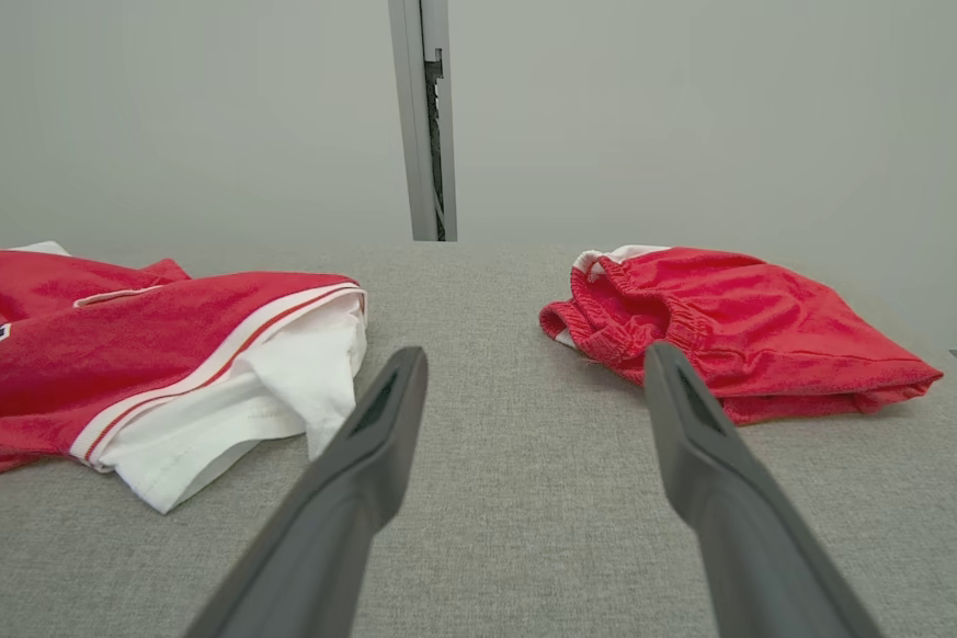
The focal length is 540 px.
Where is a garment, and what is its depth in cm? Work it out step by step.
Pixel: (788, 356)
Edge pixels: (571, 270), (898, 401)
Size in pixels = sqrt((898 - 571)^2 + (401 - 270)^2) = 352 px
Real size ≈ 18.8 cm
Distance = focal length * real size / size in pixels = 540 * 18.8 / 352 = 28.8 cm
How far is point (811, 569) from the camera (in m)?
0.06
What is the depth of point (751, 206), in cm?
65.1
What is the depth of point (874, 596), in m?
0.20
